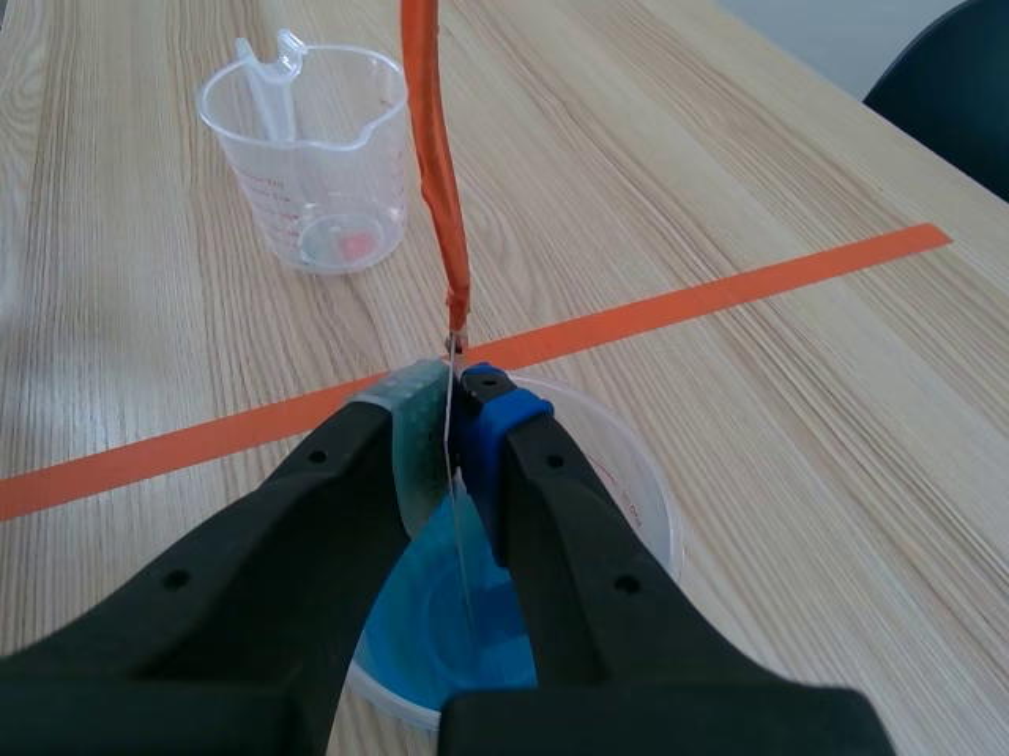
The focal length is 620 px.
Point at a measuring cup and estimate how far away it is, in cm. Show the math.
Position in the image: (309, 125)
Endpoints: (302, 43), (302, 268)
Apparent size = 268 - 43 = 225 px
Real size: about 11.2 cm
Distance = focal length * real size / apparent size = 620 * 11.2 / 225 = 30.9 cm
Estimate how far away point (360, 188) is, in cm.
28.1
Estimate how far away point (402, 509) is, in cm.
10.8
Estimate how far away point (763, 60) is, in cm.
49.4
